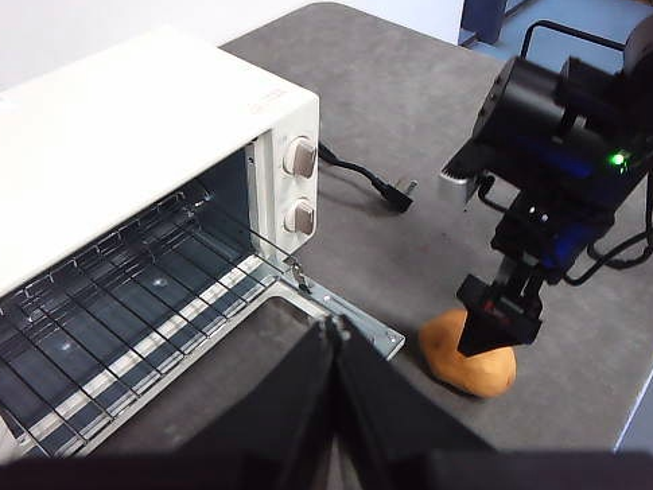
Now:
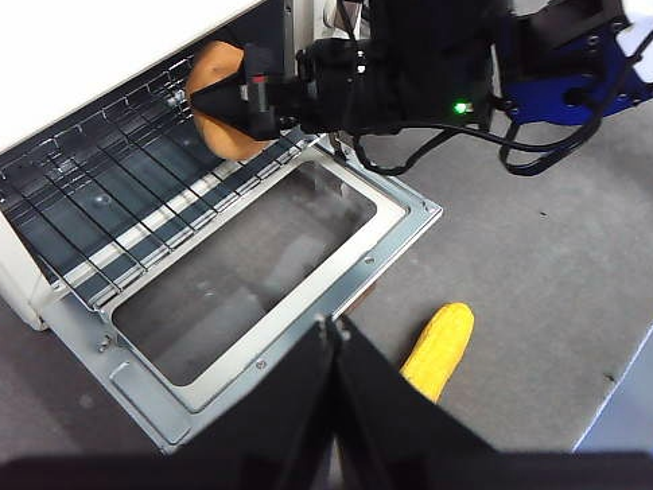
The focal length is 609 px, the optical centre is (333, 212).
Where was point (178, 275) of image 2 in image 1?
[145, 421]
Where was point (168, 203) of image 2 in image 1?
[135, 347]
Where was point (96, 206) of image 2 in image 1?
[63, 354]
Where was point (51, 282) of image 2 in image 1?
[17, 435]
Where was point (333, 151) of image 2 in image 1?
[297, 285]
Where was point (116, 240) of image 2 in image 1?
[82, 388]
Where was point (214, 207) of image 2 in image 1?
[181, 349]
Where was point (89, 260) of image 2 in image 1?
[55, 411]
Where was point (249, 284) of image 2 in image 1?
hidden
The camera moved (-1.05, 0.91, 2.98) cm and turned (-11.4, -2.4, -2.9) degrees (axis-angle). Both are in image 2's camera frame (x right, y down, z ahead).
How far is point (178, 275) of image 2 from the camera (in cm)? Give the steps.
Match in image 1: (145, 421)
Lens distortion: small
With the camera's turn undone = (145, 421) rotated by (11.4, 2.4, 2.9) degrees = (174, 283)
Parallax in y = 283 - 275 = 8 px, too small to triangulate
Depth ≈ 53.5 cm
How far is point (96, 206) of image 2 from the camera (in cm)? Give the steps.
Match in image 1: (63, 354)
Lens distortion: small
With the camera's turn undone = (63, 354) rotated by (11.4, 2.4, 2.9) degrees = (95, 216)
Parallax in y = 216 - 206 = 10 px
Pixels from centre = 216 - 212 = 4 px
Depth = (focal length · move down - pixels from centre · move ahead) / parallax = (609 · 0.91 - 4 · 2.98) / 10 = (554.19 - 11.92) / 10 = 542.27 / 10 = 54.2 cm
